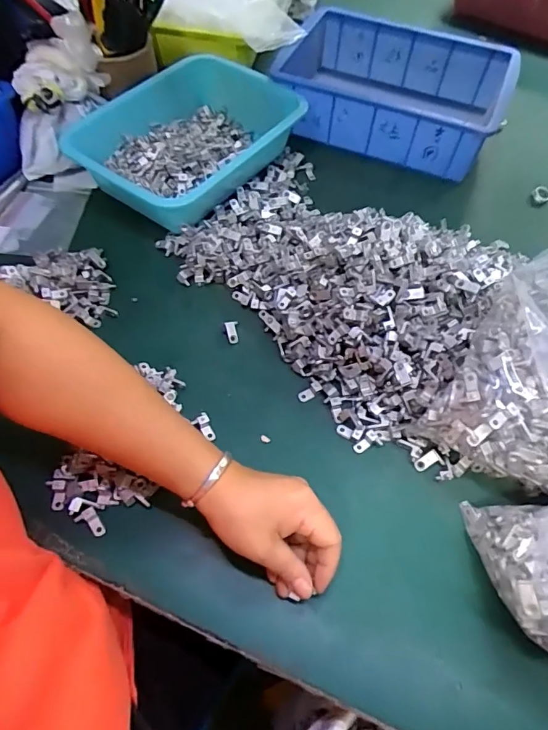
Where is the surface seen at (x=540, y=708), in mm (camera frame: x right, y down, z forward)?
(186, 239, 326)

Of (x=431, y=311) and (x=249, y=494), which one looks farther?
(x=431, y=311)

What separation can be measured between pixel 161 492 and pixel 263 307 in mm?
220

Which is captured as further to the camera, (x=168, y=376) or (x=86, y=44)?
(x=86, y=44)

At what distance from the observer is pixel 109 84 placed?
0.646 meters

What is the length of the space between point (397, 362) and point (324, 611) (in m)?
0.216

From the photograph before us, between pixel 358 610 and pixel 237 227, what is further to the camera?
pixel 237 227

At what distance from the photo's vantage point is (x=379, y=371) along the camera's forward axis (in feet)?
1.444

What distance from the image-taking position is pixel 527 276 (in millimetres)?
400

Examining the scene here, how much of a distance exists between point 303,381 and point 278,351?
45mm

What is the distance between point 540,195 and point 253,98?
41.7 centimetres

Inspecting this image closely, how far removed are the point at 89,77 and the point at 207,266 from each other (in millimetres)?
336

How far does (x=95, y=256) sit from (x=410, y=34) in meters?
0.567

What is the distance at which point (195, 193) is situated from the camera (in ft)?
1.681

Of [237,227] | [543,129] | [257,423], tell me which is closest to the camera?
[257,423]

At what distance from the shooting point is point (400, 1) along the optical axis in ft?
3.303

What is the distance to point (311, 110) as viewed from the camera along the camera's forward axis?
2.078ft

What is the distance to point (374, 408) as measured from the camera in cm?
43.7

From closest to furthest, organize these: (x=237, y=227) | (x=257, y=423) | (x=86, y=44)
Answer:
(x=257, y=423)
(x=237, y=227)
(x=86, y=44)

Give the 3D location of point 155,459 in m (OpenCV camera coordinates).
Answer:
(-0.085, 0.068, 0.337)

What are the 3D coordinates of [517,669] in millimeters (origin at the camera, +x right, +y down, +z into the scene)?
(175, 220, 337)

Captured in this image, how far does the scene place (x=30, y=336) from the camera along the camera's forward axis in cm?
31.0

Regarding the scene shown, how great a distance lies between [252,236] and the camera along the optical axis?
21.65 inches
